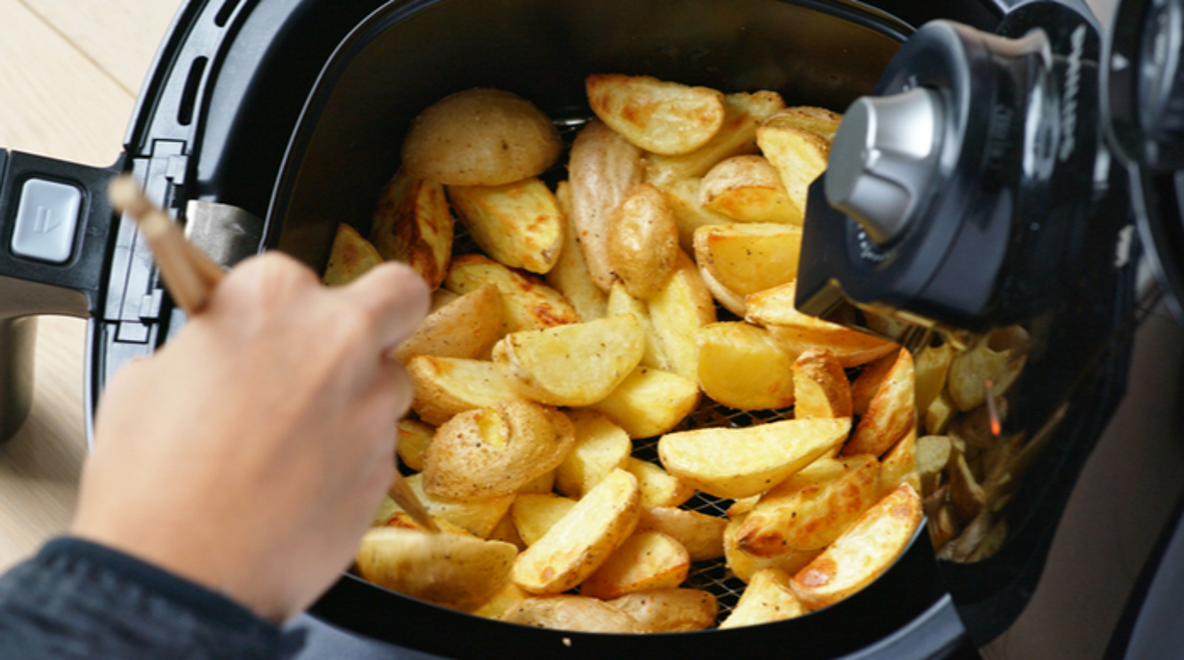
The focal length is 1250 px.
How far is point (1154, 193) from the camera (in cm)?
31.5
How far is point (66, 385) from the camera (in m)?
0.69
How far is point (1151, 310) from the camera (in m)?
0.32
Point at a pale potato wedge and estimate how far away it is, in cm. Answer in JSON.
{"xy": [748, 454], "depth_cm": 50.1}
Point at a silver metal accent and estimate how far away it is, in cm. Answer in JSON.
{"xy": [885, 159], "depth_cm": 36.0}
